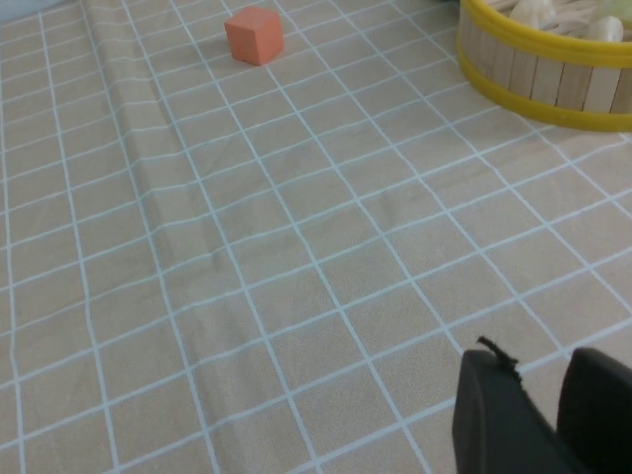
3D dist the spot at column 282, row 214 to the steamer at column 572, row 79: 218 mm.
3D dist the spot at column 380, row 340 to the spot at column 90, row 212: 244 mm.
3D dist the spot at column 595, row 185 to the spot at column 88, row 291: 342 mm.
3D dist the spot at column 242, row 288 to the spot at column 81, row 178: 187 mm.
